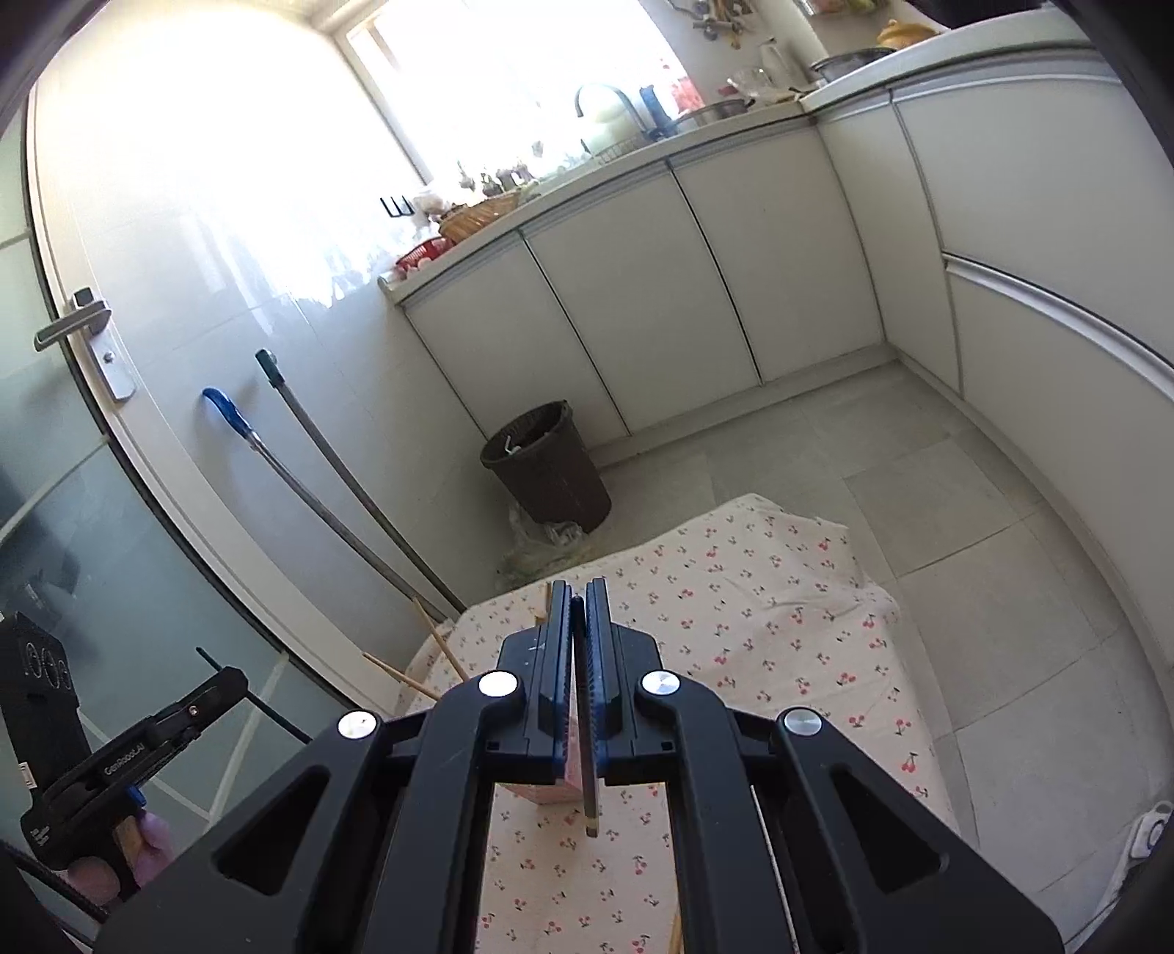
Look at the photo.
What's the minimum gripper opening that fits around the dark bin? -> About 21 centimetres.
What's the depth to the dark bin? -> Depth: 106 centimetres.
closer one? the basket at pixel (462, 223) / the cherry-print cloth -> That's the cherry-print cloth.
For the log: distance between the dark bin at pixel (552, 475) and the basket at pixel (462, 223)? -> Around 75 centimetres, point to point.
